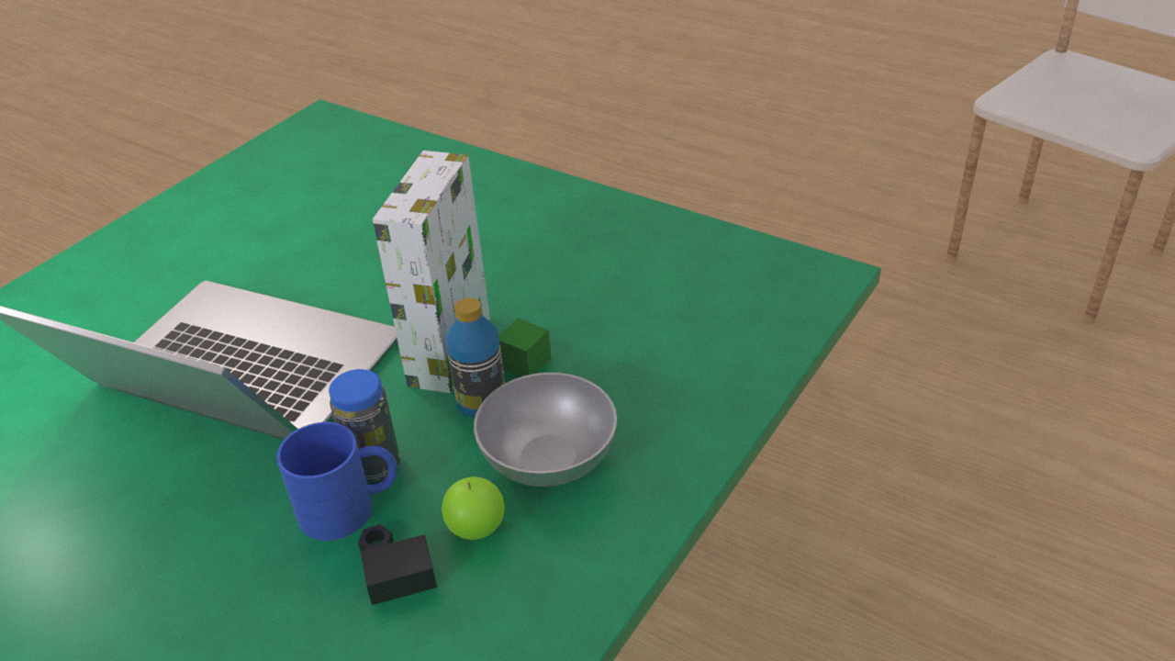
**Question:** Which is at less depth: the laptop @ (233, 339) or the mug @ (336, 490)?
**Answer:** The mug

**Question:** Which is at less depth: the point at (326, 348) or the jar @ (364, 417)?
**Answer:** The jar @ (364, 417)

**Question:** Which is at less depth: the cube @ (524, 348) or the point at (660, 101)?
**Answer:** The cube @ (524, 348)

